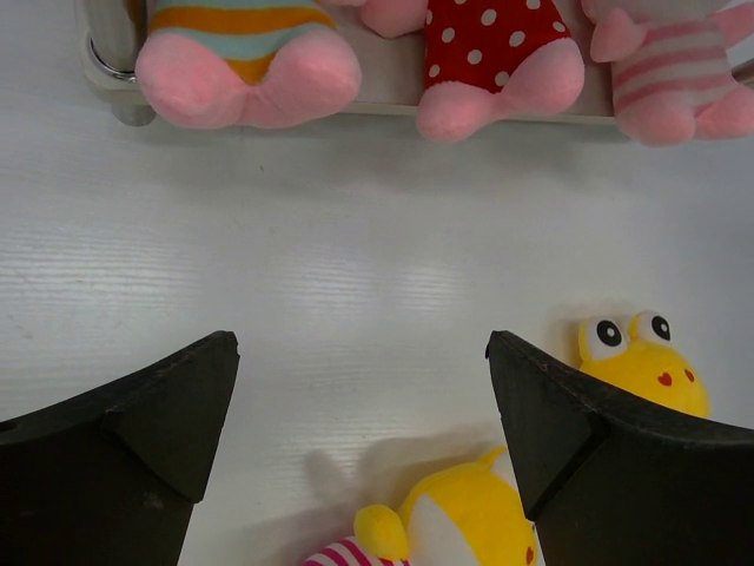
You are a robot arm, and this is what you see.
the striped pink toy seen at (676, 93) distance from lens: 31.8 centimetres
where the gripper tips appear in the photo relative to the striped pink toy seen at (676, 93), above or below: below
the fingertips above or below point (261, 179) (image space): below
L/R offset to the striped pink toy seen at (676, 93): right by 21.4 centimetres
